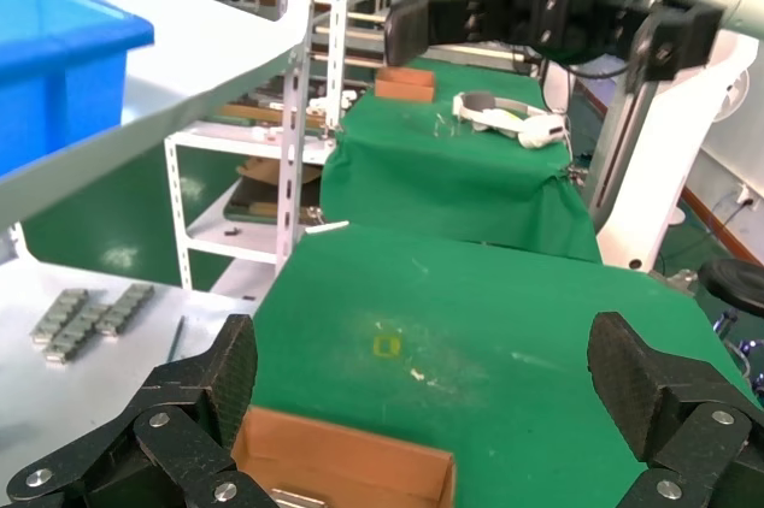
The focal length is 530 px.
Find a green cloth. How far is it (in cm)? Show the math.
Position in the image: (466, 187)
Opposite edges: (338, 134), (564, 169)
Span in pixels = sqrt((564 - 338)^2 + (169 - 134)^2) = 229 px
Real span: about 54.1 cm
Depth = focal length * real span / span in pixels = 530 * 54.1 / 229 = 125.2 cm
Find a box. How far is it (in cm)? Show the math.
Position in the image: (403, 83)
Opposite edges: (375, 81), (434, 86)
Span in pixels = sqrt((434 - 375)^2 + (86 - 81)^2) = 59 px
Real span: about 17.5 cm
Depth = focal length * real span / span in pixels = 530 * 17.5 / 59 = 157.2 cm
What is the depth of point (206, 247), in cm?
159.3
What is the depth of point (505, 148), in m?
1.289
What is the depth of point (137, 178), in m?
2.739
